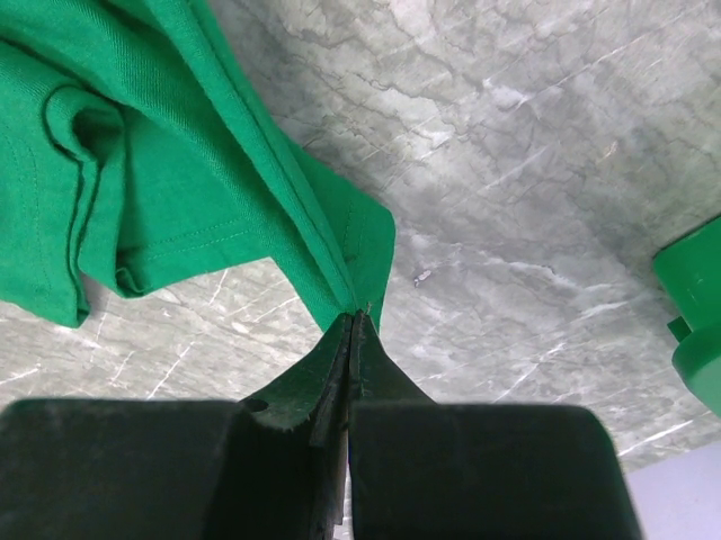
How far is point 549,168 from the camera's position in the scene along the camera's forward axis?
167 mm

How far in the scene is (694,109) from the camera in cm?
15.3

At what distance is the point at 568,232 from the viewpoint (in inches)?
7.35

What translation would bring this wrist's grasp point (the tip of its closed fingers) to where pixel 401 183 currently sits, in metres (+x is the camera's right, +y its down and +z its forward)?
(0.018, -0.051, 0.022)

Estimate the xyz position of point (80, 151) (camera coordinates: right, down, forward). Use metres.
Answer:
(-0.093, -0.038, 0.141)

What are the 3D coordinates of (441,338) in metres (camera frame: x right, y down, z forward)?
(0.037, 0.036, 0.229)

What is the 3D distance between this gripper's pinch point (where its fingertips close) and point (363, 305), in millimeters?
14

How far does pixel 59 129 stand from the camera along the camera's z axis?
5.16 inches

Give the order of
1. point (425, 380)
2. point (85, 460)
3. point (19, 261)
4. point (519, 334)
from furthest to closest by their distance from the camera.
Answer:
point (425, 380)
point (519, 334)
point (19, 261)
point (85, 460)

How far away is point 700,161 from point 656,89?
0.039 m

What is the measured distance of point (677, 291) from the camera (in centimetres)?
17.7

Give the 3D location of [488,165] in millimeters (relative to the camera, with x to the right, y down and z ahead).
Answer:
(45, -38, 166)

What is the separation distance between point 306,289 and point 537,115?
4.15 inches

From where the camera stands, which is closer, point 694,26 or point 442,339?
point 694,26

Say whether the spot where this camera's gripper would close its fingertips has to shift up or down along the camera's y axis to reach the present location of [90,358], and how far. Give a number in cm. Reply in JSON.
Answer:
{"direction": "down", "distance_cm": 3.1}

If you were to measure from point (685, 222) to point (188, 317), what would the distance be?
229 mm

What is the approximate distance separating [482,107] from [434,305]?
0.097 meters

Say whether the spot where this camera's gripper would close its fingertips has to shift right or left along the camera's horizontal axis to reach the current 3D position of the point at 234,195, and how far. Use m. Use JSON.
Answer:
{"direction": "left", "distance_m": 0.043}

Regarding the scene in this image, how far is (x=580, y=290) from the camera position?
209mm

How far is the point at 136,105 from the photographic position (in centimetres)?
13.5

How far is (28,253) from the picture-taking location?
181 mm

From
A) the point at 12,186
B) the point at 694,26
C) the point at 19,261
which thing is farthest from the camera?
the point at 19,261

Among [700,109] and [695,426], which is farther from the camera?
[695,426]

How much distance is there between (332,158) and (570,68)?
8.6 centimetres

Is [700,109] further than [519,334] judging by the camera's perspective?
No

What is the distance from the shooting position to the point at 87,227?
0.562 feet

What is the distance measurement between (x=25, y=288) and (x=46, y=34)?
0.117 metres
